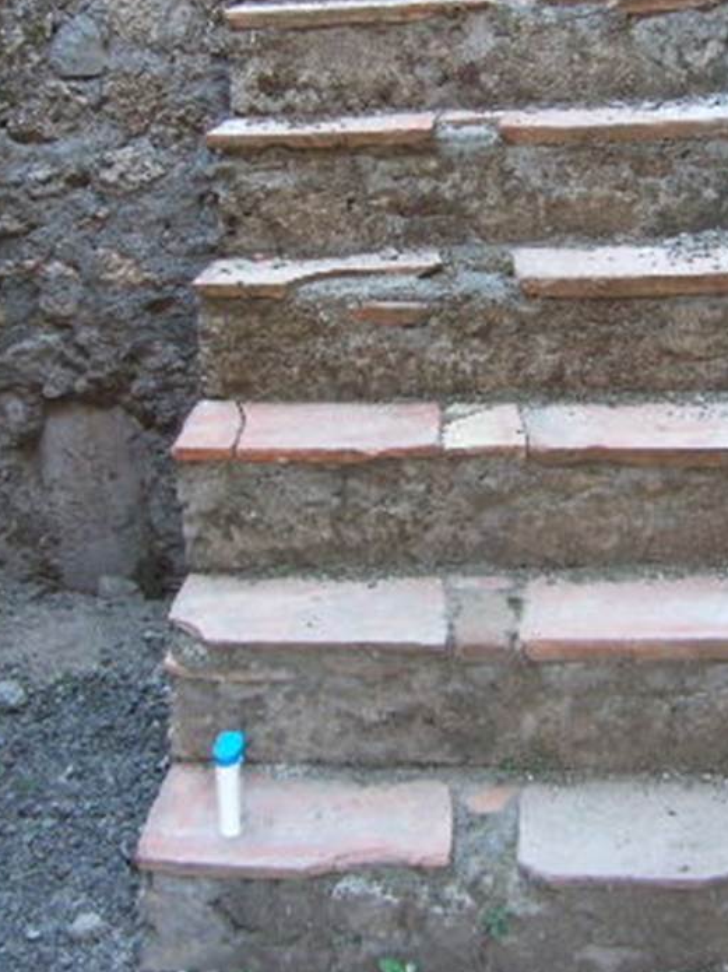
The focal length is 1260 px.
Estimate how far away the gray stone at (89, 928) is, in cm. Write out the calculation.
Edges: (67, 927), (107, 926)
Physical span across the line of sight ≈ 6.1 cm
Apparent span = sqrt((107 - 67)^2 + (927 - 926)^2) = 40 px
Distance from the camera = focal length * physical span / apparent span = 1260 * 6.1 / 40 = 192.2 cm
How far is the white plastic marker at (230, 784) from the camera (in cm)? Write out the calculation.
Edges: (230, 729), (226, 838)
Physical span across the line of sight ≈ 15.6 cm
Apparent span = sqrt((230 - 226)^2 + (838 - 729)^2) = 109 px
Distance from the camera = focal length * physical span / apparent span = 1260 * 15.6 / 109 = 180.3 cm
